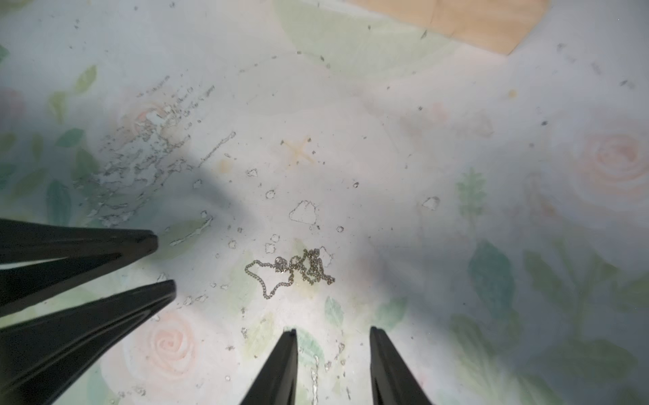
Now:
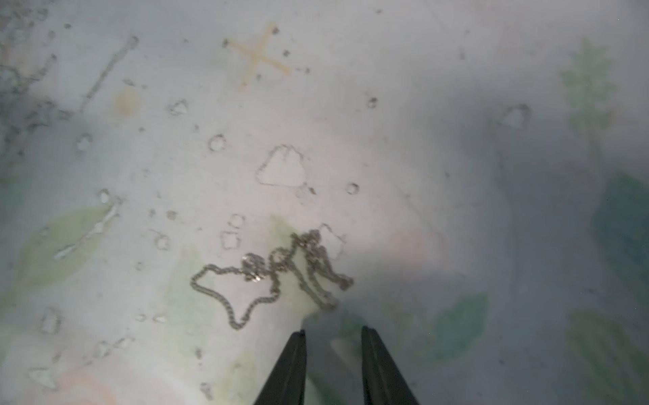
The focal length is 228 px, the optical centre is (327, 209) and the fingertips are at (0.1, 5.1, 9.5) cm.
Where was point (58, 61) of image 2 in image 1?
[191, 139]
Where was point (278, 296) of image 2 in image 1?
[292, 283]
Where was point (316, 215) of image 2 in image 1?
[318, 241]
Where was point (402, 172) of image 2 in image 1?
[368, 224]
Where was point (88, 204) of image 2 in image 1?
[194, 217]
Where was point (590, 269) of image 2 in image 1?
[465, 291]
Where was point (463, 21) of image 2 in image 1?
[408, 149]
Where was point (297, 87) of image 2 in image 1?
[317, 171]
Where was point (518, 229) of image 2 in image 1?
[427, 263]
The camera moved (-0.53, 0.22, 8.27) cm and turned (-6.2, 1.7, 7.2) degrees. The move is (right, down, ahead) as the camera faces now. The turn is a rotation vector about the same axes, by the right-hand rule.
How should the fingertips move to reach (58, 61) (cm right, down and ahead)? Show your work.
Match in image 1: (191, 139)
Lens distortion: small
Without the rotation = (191, 139) rotated by (6.2, -1.7, -7.2) degrees = (167, 129)
Shift in x = 167 - 58 = 109 px
Pixels from centre = 167 - 327 = -160 px
Depth = (focal length * move right - pixels from centre * move ahead) / shift = (228 * (-0.53) - (-160) * 8.27) / 109 = (-120.84 - (-1323.2)) / 109 = 1202.36 / 109 = 11.0 cm
Right of the camera ≈ -13.0 cm
Down from the camera ≈ -6.7 cm
Offset = (right, down, depth) - fingertips = (-13.0, -6.7, 11.0) - (0.1, 5.1, 9.5) = (-13.1, -11.8, 1.5) cm
Between the fingers? no
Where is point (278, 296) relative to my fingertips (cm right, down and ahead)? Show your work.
Match in image 1: (292, 283)
Lens distortion: small, but non-square pixels can throw off triangulation
Depth ≈ 9.9 cm
Right of the camera ≈ -2.1 cm
Down from the camera ≈ 3.5 cm
Offset = (right, down, depth) - fingertips = (-2.1, 3.5, 9.9) - (0.1, 5.1, 9.5) = (-2.2, -1.6, 0.4) cm
Between the fingers? maybe
